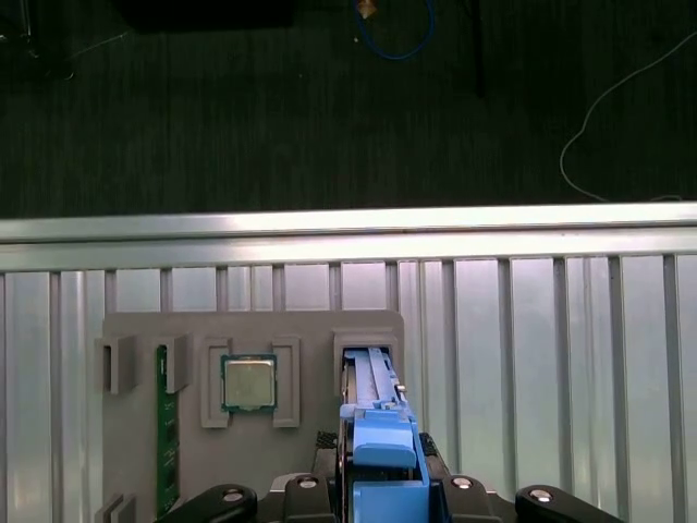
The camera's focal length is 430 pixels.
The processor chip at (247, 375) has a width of 3.3 cm.
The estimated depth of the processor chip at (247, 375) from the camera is 27.9 cm.
